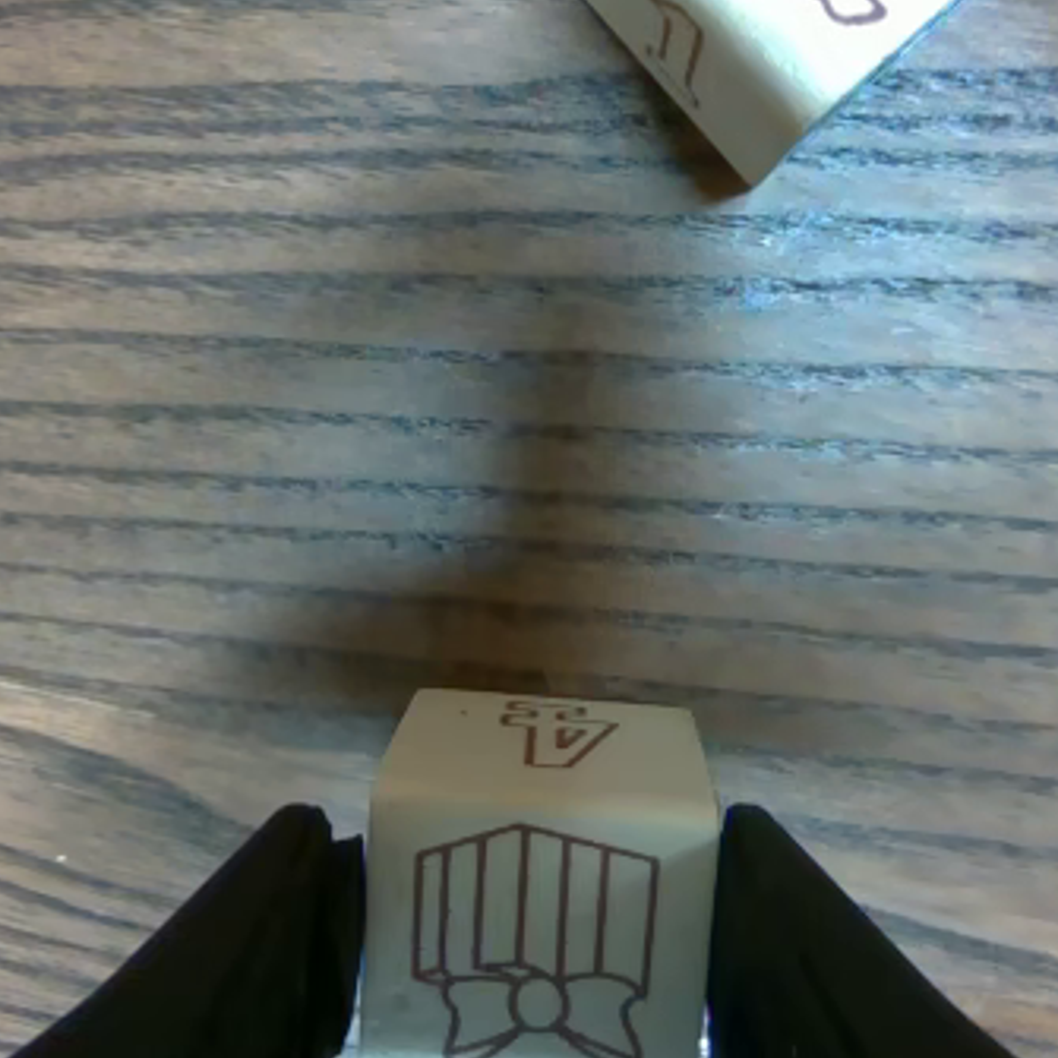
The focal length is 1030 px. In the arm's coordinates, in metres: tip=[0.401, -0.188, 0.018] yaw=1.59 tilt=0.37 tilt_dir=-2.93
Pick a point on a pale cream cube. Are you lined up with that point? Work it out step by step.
Pale cream cube: at (535, 863)
Where the gripper would land: (485, 867)
Error right in the image ≈ 0.005 m
Error up in the image ≈ 0.005 m
Image right, in the arm's axes = (cos(yaw), sin(yaw)) = (cos(1.59), sin(1.59)) = (-0.019, 1.000)
Image up, in the arm's axes = (-sin(yaw), cos(yaw)) = (-1.000, -0.019)
Move = error right × image right + error up × image up = 0.005 × (-0.019, 1.000) + 0.005 × (-1.000, -0.019) = (-0.005, 0.005) m
New position = tip + move = (0.401, -0.188) + (-0.005, 0.005) = (0.396, -0.183) m
Distance to move = √((-0.005)² + 0.005²) = 0.007 m
Lined up (within 0.02 m)? 0.007 < 0.02, so yes
